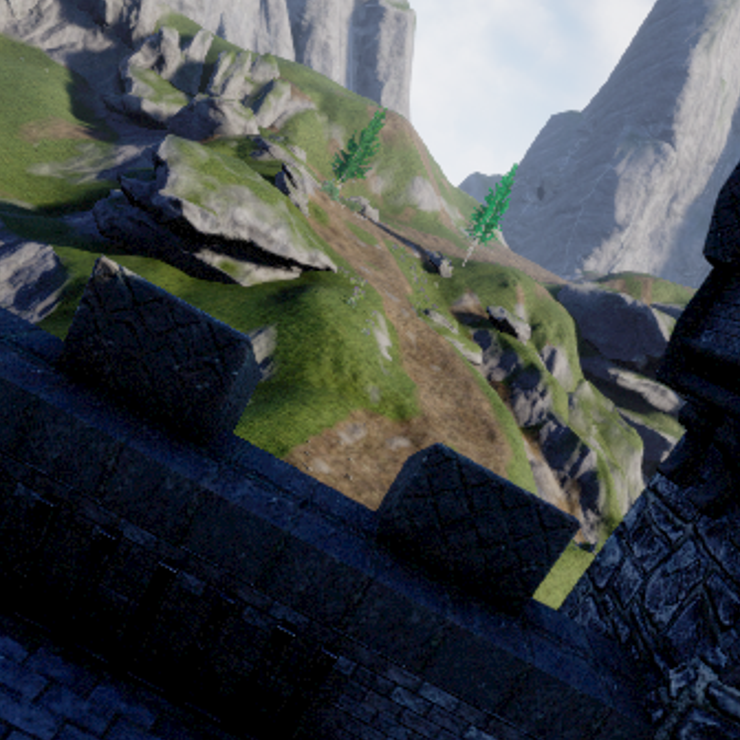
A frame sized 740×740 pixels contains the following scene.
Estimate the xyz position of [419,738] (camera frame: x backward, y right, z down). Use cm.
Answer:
(-527, 40, 294)

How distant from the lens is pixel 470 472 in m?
5.56

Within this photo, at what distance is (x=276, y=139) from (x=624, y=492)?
44.9 m

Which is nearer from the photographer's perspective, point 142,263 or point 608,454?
point 142,263

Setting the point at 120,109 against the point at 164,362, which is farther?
the point at 120,109

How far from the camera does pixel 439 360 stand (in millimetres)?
50217

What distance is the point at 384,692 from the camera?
5.24m

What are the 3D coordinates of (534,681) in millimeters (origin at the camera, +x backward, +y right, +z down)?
(-5102, 1249, 2372)

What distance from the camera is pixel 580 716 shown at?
511 centimetres

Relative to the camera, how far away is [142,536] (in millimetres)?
5230

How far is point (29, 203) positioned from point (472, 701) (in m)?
62.7

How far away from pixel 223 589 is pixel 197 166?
151 feet

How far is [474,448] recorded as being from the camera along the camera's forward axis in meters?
40.8

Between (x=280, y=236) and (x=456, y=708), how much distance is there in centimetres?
4479

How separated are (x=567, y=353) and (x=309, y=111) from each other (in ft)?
129

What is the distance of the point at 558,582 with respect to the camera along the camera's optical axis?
32.4 m

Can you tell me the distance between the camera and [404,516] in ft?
18.6

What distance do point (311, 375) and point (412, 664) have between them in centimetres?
3457

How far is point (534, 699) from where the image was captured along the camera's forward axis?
16.8 feet

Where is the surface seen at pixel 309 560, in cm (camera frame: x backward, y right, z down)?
(-513, -45, 144)

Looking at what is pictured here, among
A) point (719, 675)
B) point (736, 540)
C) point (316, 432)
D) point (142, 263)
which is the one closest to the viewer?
point (719, 675)

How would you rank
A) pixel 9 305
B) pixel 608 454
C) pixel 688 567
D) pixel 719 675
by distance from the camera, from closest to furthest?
pixel 719 675
pixel 688 567
pixel 9 305
pixel 608 454

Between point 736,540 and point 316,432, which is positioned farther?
point 316,432
